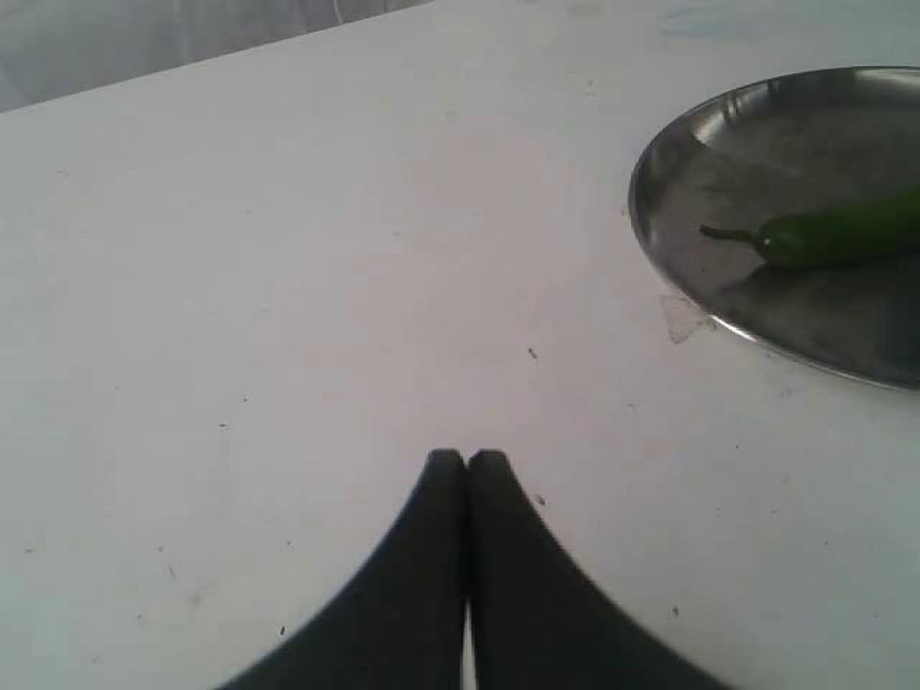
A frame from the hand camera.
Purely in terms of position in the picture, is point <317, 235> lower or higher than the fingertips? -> higher
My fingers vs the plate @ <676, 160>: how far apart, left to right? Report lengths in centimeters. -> right: 11.7 cm
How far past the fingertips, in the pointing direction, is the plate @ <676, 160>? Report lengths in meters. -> 0.293 m
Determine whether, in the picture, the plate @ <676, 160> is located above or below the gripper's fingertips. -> above
